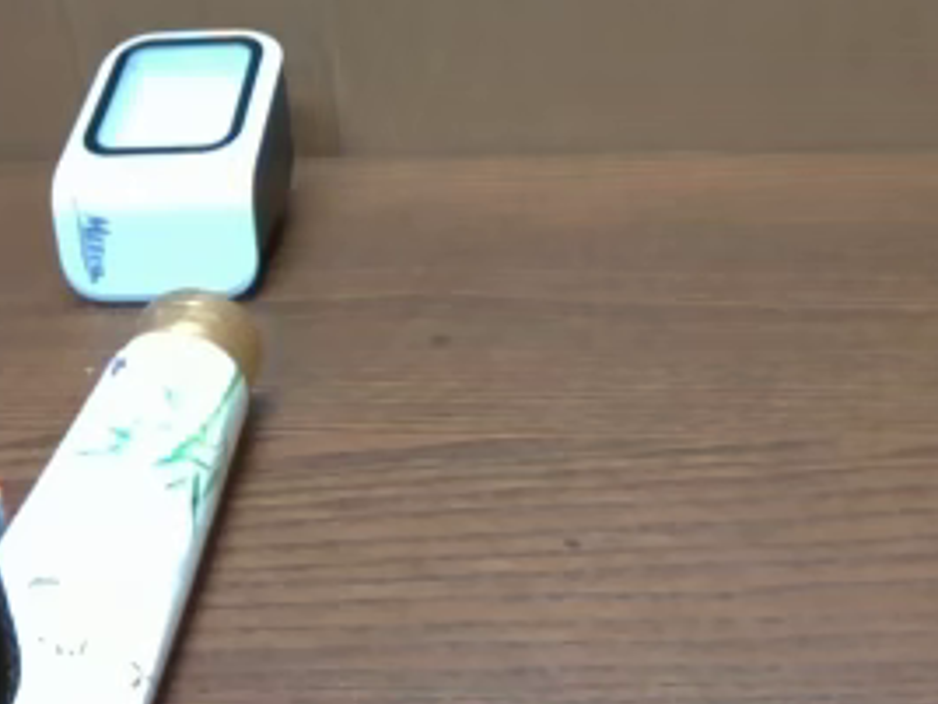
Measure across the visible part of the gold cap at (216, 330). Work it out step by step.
Physical size: about 4.5 cm
Edge pixels: (156, 302), (260, 352)
Size in the image = sqrt((260 - 156)^2 + (352 - 302)^2) = 115 px
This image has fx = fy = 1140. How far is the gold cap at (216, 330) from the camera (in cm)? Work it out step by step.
Distance from the camera = focal length * physical size / size in the image = 1140 * 4.5 / 115 = 44.6 cm
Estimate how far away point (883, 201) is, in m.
0.572
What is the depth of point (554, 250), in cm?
54.2
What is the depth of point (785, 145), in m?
0.638
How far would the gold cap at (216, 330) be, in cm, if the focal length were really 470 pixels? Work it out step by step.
Distance from the camera = focal length * physical size / size in the image = 470 * 4.5 / 115 = 18.4 cm
